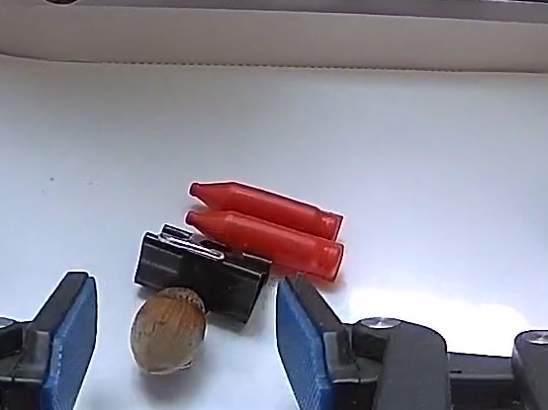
<question>Which direction of camera yaw, right or left, would bring the brown acorn closer to the middle of the image?</question>
<answer>left</answer>
<question>Which side, left or right, should the arm veer to avoid clipping the brown acorn?</question>
<answer>right</answer>
